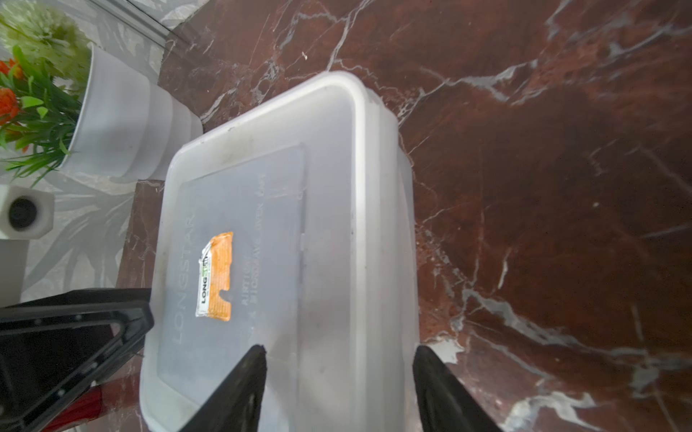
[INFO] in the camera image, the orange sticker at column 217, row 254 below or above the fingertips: Above
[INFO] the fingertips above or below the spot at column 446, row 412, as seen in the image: Above
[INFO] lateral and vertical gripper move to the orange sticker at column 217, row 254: Left by 68 mm; up by 10 mm
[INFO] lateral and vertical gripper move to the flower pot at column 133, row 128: Left by 216 mm; up by 52 mm
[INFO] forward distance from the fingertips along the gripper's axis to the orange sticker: 49 mm
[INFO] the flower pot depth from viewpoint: 255 mm
